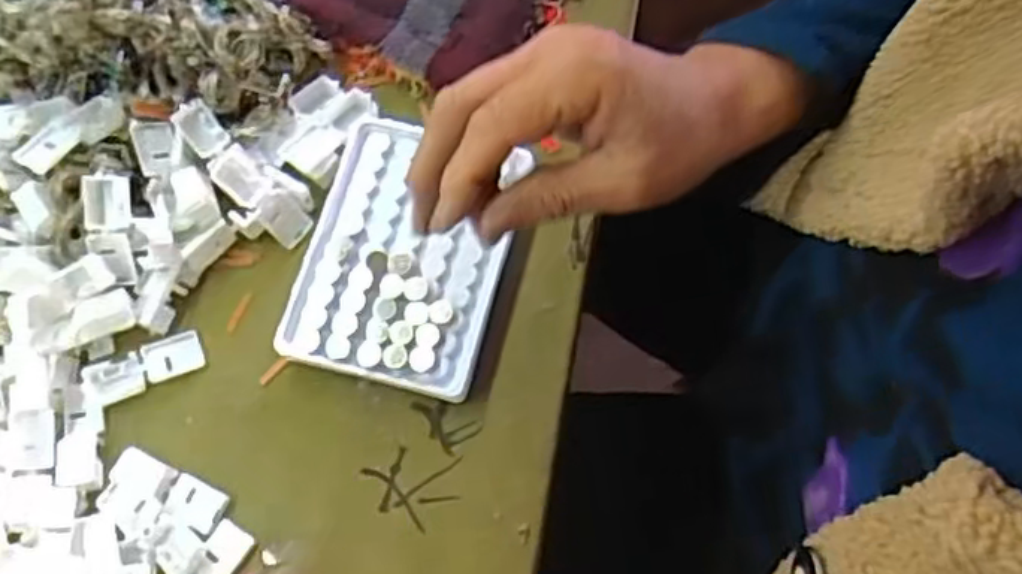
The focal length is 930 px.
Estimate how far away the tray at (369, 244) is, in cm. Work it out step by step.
Edges: (418, 126), (347, 374)
Physical size ≈ 12.5 cm
Size in pixels = sqrt((418 - 347)^2 + (374 - 126)^2) = 258 px
Distance from the camera = focal length * physical size / size in pixels = 930 * 12.5 / 258 = 45.1 cm
